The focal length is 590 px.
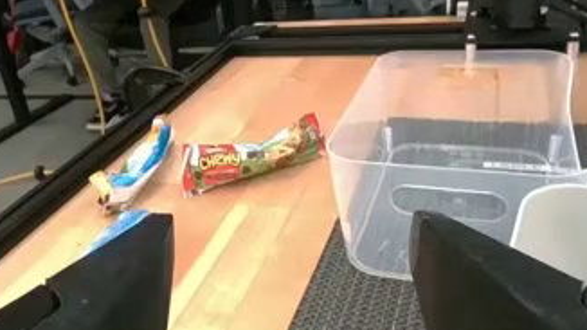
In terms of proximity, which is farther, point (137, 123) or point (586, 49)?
point (586, 49)

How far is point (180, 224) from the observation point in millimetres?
433

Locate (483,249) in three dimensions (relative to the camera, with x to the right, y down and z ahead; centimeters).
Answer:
(2.8, 1.3, 9.1)

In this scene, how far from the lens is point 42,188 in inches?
18.52

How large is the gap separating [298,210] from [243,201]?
0.047 m

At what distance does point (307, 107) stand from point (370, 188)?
11.83 inches

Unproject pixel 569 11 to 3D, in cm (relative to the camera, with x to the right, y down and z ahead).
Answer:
(31.7, -17.7, 69.4)

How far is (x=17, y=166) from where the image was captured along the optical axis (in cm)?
284.3

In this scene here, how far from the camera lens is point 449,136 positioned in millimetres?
519

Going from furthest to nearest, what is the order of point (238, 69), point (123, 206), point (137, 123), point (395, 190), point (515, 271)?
point (238, 69) → point (137, 123) → point (123, 206) → point (395, 190) → point (515, 271)

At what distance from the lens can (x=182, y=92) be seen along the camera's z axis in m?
0.676

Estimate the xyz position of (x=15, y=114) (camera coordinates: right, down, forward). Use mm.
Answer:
(-1599, -288, 3195)

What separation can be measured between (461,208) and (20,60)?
3.535m

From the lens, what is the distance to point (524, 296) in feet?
0.245

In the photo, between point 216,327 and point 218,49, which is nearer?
point 216,327

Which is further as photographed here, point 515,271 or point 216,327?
point 216,327

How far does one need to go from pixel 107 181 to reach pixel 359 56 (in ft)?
1.321

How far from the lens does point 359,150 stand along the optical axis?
415 mm

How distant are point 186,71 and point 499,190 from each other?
1.576 ft

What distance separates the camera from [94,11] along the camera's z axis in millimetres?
2544

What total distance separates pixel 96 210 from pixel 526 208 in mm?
325

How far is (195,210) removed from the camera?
450 millimetres

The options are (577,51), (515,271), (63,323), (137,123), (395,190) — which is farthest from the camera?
(577,51)
